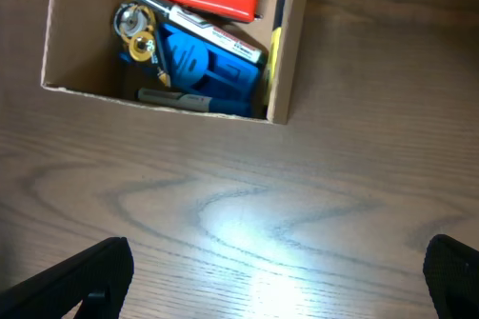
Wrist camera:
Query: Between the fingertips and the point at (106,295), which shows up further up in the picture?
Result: the fingertips
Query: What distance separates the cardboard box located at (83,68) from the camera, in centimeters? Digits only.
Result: 28.0
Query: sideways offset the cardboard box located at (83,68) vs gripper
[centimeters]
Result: left by 17.8
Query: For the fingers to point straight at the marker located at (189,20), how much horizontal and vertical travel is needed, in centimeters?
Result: left by 8.4 and up by 5.9
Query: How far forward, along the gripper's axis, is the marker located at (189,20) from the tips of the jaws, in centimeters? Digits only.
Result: 24.1
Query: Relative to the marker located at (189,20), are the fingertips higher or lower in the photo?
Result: lower
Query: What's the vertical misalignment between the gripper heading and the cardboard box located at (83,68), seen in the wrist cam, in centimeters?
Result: up by 2.0
